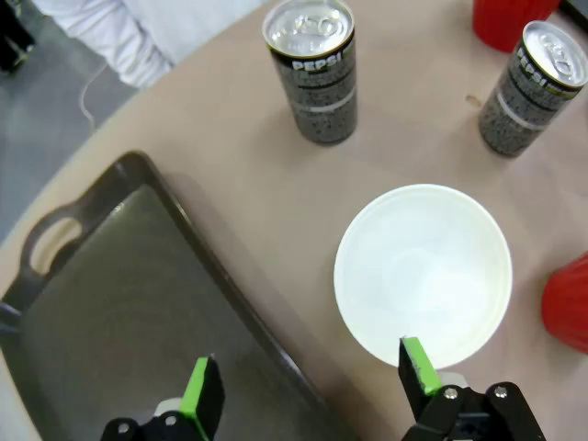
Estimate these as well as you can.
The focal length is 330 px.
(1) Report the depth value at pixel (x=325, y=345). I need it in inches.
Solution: 9.1 inches.
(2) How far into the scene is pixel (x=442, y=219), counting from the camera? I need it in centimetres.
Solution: Around 22.8 centimetres.
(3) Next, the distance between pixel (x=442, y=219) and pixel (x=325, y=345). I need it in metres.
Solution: roughly 0.126 metres
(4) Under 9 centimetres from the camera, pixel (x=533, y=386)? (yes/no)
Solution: no
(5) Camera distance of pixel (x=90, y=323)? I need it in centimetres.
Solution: Approximately 24.5 centimetres.
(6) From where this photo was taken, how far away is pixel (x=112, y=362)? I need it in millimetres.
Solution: The depth is 236 millimetres.
